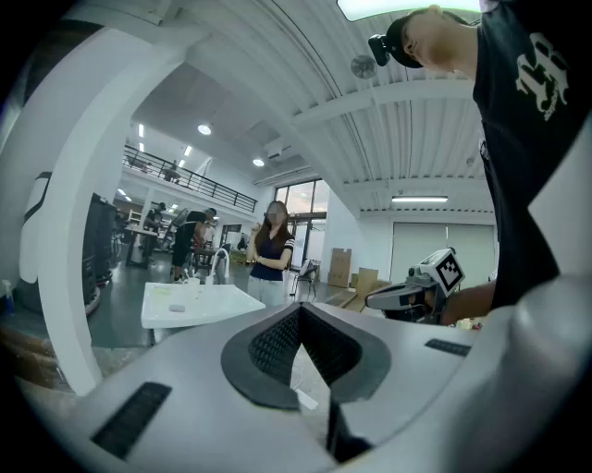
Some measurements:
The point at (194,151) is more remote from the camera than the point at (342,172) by 3.0 metres.
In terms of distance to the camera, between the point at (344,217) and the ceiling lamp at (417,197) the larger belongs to the point at (344,217).
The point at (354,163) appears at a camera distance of 2.3 metres.
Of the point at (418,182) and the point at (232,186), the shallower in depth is the point at (418,182).
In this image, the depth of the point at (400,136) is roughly 1.4 metres.
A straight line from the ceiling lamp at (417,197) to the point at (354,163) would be 1.6 metres long.
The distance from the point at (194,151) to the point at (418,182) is 9.1 metres.
